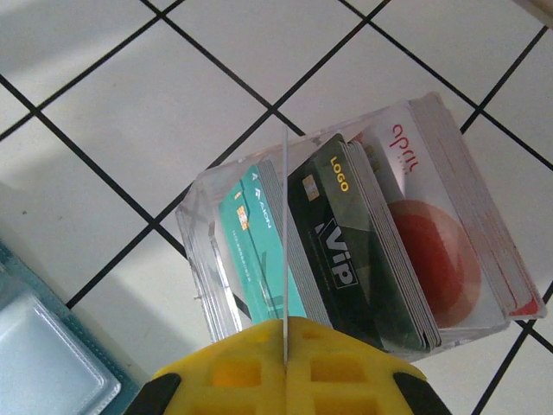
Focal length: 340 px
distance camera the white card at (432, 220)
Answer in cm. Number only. 13.0
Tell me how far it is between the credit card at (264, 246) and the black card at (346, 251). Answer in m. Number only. 0.035
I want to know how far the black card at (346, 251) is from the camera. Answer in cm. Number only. 14.5
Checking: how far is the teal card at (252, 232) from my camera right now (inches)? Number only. 6.1
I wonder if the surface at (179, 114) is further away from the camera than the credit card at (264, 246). Yes
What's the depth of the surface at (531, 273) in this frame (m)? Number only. 0.205
